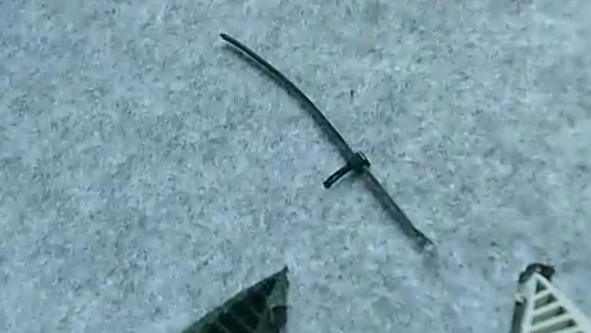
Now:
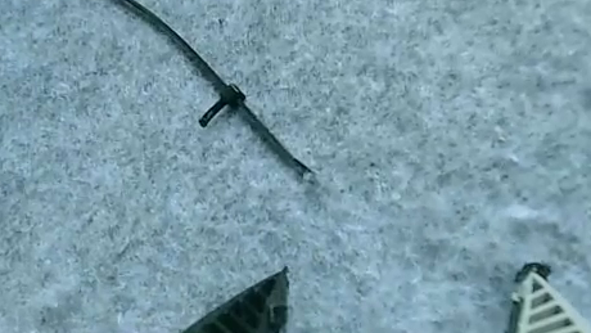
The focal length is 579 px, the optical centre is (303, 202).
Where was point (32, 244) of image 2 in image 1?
[147, 279]
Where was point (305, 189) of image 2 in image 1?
[423, 260]
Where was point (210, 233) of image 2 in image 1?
[322, 290]
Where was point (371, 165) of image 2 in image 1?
[493, 244]
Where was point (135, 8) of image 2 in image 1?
[270, 72]
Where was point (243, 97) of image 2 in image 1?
[368, 164]
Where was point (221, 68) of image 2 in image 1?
[348, 135]
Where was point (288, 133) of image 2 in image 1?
[410, 203]
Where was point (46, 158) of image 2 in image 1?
[170, 200]
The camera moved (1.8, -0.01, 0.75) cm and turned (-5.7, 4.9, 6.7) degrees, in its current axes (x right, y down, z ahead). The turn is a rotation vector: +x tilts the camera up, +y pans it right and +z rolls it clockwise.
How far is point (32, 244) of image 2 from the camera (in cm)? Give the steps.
Same point in image 1: (147, 279)
Lens distortion: small
Without the rotation = (147, 279) rotated by (5.7, -4.9, -6.7) degrees = (101, 243)
Parallax in x = 101 - 32 = 69 px
Pixels from centre = 101 - 303 = -202 px
Depth = (focal length * move right - pixels from centre * move ahead) / parallax = (579 * 1.8 - (-202) * 0.75) / 69 = (1042.2 - (-151.5)) / 69 = 1193.7 / 69 = 17.3 cm
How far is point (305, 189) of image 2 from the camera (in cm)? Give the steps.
Same point in image 1: (423, 260)
Lens distortion: small
Without the rotation = (423, 260) rotated by (5.7, -4.9, -6.7) degrees = (374, 191)
Parallax in x = 374 - 305 = 69 px
Pixels from centre = 374 - 303 = 71 px
Depth = (focal length * move right - pixels from centre * move ahead) / parallax = (579 * 1.8 - 71 * 0.75) / 69 = (1042.2 - 53.25) / 69 = 988.95 / 69 = 14.3 cm
